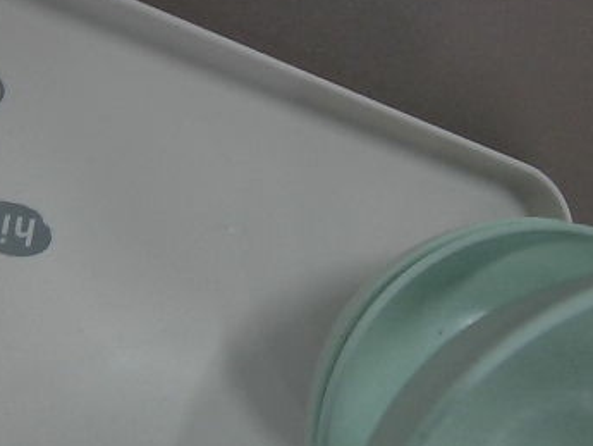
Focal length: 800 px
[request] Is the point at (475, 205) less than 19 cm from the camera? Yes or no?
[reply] no
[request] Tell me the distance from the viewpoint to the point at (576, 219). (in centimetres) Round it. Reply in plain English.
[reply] Approximately 32 cm.
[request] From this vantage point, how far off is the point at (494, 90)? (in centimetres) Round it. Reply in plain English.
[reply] Roughly 30 cm.
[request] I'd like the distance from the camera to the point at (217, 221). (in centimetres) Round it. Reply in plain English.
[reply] I'd say 27 cm.
